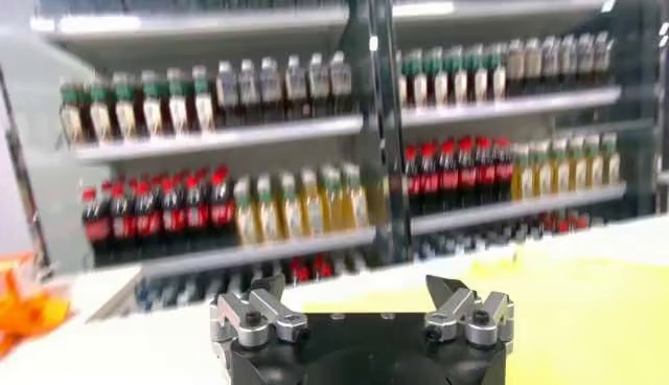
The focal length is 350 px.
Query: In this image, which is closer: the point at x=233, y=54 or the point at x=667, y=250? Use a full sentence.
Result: For the point at x=233, y=54 versus the point at x=667, y=250, closer to the camera is the point at x=667, y=250.
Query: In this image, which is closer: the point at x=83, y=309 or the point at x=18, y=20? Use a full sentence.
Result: For the point at x=83, y=309 versus the point at x=18, y=20, closer to the camera is the point at x=83, y=309.
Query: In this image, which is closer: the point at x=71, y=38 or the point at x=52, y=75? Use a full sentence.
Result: For the point at x=71, y=38 versus the point at x=52, y=75, closer to the camera is the point at x=71, y=38.
